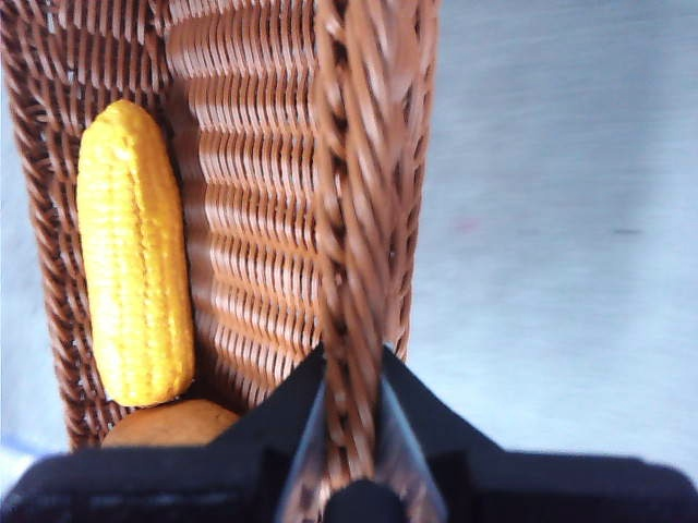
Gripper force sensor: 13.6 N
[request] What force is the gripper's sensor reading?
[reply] 13.6 N
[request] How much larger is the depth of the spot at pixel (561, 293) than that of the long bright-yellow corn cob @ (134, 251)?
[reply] 9.3 cm
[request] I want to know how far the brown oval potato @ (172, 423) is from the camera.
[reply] 21.5 cm
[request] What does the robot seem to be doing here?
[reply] Gripping the basket's edge
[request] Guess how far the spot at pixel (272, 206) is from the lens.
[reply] 19.1 cm
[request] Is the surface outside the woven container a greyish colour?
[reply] Yes, it is.
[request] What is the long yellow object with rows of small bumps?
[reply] It is a corn cob, possibly a toy one.
